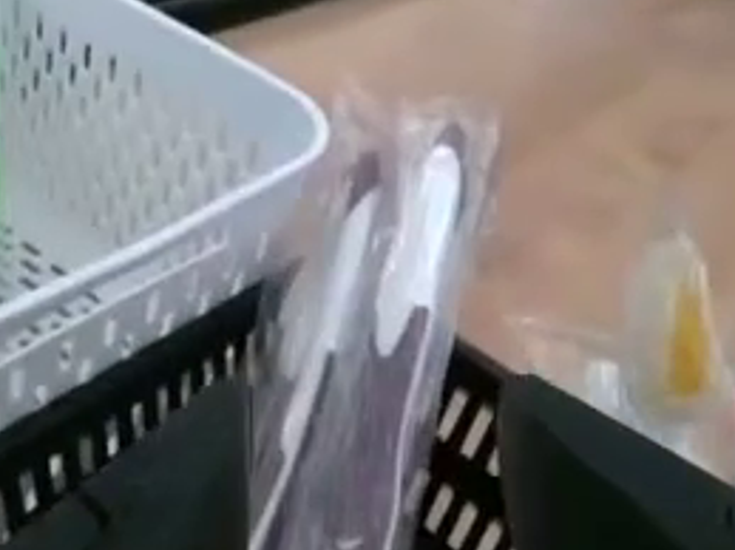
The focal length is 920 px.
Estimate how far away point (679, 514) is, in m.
0.070
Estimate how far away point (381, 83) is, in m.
0.427
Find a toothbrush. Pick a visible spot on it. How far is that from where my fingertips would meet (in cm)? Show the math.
Where the fingertips would meet: pixel (370, 407), depth ≈ 11.0 cm
Toothbrush: pixel (401, 378), depth ≈ 17.1 cm
Ahead = object depth - fingertip depth = 17.1 - 11.0 = 6.1 cm
Right of the fingertips ≈ 1.1 cm
Down from the fingertips ≈ 0.5 cm
Total distance = √(ahead² + right² + down²) = √(6.1² + 1.1² + 0.5²) = 6.2 cm
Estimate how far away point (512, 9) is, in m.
0.528
